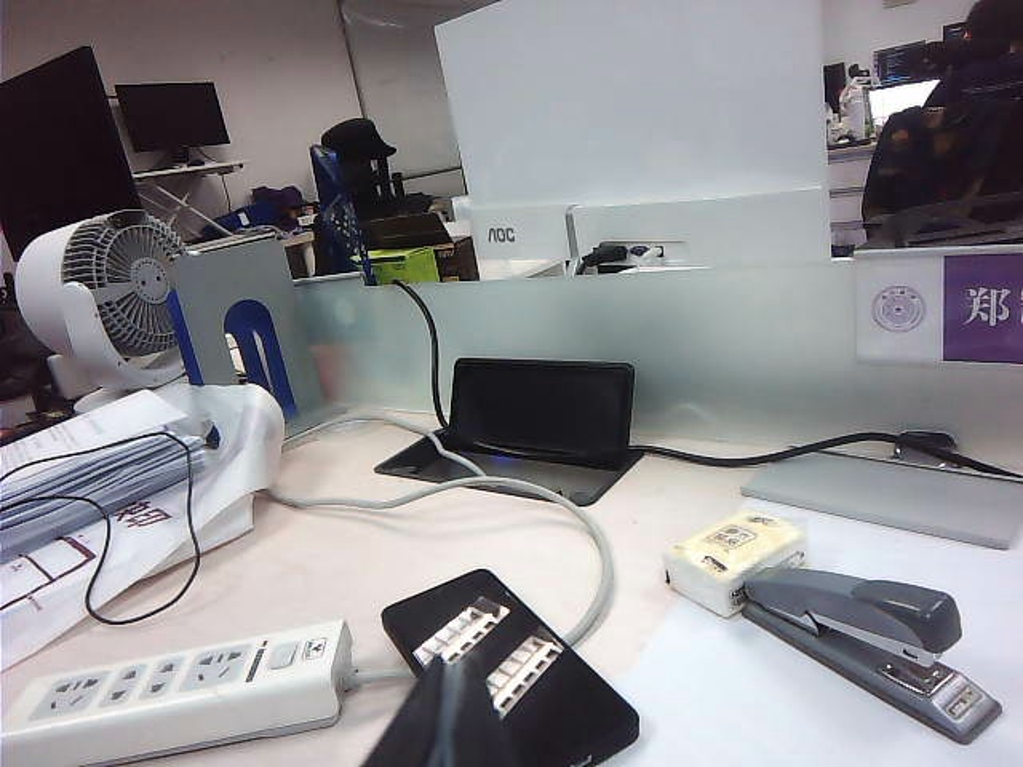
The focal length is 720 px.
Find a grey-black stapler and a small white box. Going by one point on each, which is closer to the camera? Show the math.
Grey-black stapler: pixel (871, 631), depth ≈ 36.7 cm
Small white box: pixel (732, 561), depth ≈ 44.9 cm
Compare the depths: 36.7 < 44.9
Closer to the camera: grey-black stapler
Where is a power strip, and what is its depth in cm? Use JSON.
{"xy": [178, 689], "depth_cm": 41.8}
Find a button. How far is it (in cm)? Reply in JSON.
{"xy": [285, 655], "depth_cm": 43.0}
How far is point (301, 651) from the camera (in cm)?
43.1
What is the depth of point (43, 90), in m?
1.357
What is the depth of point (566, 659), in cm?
41.2
